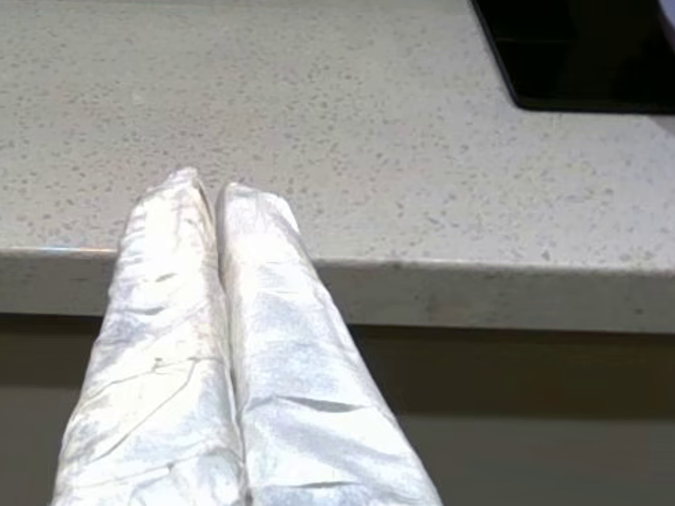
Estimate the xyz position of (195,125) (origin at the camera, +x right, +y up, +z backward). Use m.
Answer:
(-0.066, 0.059, -0.414)

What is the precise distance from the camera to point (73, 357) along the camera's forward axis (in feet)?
1.321

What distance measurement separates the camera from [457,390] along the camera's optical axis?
1.458 feet

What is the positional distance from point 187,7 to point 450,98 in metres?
0.148

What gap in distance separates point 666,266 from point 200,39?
23.9 centimetres

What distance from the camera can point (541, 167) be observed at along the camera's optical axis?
0.428 meters

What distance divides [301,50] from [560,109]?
0.127m

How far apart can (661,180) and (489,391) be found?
4.69 inches

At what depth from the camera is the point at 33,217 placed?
361 mm

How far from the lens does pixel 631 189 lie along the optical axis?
0.426m

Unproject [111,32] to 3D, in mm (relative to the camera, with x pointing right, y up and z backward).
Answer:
(-118, 117, -461)

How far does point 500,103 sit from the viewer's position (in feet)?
1.501

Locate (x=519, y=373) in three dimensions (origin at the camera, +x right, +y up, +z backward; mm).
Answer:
(79, -55, -438)

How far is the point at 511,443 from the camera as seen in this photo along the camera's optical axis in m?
0.478

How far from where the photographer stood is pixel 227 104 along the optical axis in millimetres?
429

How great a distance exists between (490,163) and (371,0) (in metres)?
0.141

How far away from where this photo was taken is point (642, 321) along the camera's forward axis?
16.09 inches
